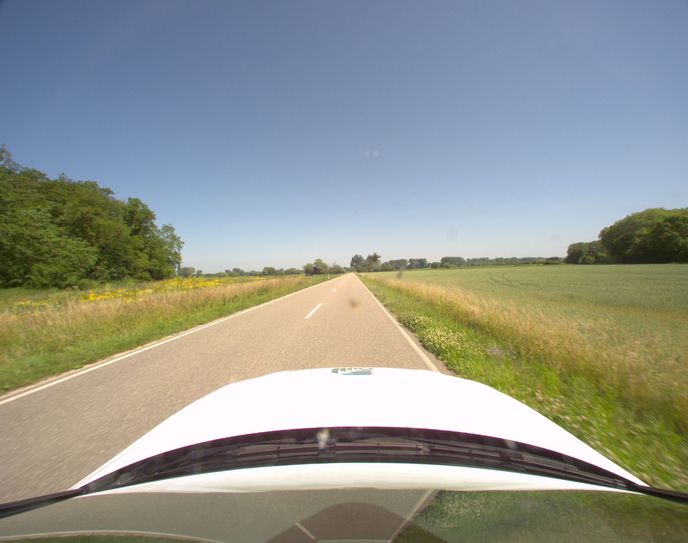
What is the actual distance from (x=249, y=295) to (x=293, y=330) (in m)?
11.3

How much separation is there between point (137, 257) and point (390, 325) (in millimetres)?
70332

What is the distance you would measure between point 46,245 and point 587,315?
62286 mm

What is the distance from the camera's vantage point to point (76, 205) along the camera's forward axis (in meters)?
41.1

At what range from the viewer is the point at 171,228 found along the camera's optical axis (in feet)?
231

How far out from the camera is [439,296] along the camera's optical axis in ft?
34.1

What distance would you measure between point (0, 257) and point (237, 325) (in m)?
43.6

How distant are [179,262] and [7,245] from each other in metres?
46.3

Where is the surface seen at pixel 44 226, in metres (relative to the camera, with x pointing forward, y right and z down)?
(34.58, -40.88, -5.83)

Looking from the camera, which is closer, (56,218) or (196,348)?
(196,348)

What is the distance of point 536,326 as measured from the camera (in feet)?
17.8

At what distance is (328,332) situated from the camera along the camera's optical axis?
6.55 metres

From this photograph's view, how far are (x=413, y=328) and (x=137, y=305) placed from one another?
1058 centimetres

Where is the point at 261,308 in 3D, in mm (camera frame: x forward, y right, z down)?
(11470, -3898, 1697)

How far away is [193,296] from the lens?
1409cm

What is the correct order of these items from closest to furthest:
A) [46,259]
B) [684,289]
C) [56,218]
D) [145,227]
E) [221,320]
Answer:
[221,320] → [684,289] → [46,259] → [56,218] → [145,227]

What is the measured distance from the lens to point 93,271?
44038mm

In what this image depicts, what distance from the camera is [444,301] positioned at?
8949mm

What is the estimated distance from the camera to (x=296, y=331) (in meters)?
6.66

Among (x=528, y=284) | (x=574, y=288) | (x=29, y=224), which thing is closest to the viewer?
(x=574, y=288)

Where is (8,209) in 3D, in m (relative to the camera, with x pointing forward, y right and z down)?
(29.22, -38.59, -6.80)

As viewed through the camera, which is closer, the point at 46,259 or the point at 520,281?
the point at 520,281

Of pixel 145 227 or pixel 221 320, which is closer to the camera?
pixel 221 320
